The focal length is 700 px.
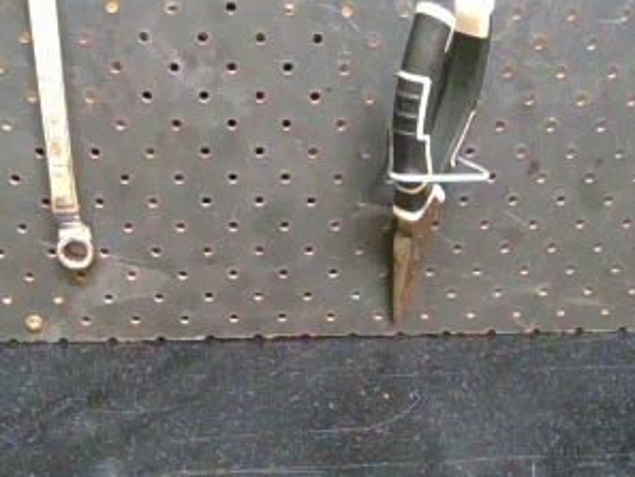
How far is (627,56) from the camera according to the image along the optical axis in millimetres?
342

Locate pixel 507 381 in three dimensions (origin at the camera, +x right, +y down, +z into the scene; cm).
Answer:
(9.7, 7.4, 35.9)

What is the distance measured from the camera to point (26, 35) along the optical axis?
303mm

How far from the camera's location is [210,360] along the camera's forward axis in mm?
360

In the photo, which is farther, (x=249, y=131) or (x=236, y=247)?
(x=236, y=247)

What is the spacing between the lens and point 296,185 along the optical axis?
346 mm

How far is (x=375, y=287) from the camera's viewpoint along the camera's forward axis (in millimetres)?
374

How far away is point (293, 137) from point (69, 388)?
165 mm

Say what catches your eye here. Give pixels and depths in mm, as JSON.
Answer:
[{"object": "wrench", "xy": [52, 71], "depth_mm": 305}]

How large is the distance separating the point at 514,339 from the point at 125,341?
0.703 feet

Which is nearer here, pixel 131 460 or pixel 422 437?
pixel 131 460

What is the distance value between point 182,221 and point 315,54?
0.10 m

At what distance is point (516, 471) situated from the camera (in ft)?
1.00

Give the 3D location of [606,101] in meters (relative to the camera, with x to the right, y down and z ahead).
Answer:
(0.140, -0.066, 0.349)

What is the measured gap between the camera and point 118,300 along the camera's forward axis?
0.36 metres

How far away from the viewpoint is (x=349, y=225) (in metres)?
0.36

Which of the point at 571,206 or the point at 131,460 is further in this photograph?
the point at 571,206

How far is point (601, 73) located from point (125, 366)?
27.6 centimetres
